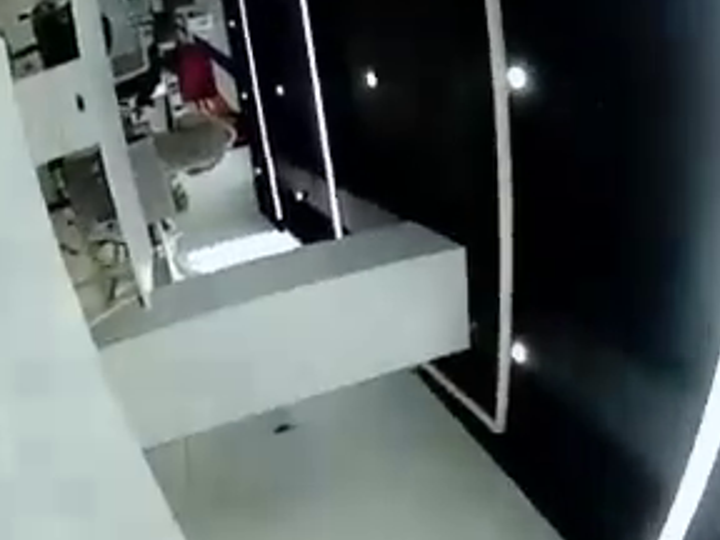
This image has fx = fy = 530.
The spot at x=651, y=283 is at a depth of 2.06 m.
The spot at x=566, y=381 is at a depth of 2.69 m.
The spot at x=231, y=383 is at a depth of 2.79 m.
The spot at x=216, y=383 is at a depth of 2.76 m.
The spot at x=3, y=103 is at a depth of 0.71 m.
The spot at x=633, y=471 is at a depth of 2.27 m.
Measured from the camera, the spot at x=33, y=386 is 0.58 m away.
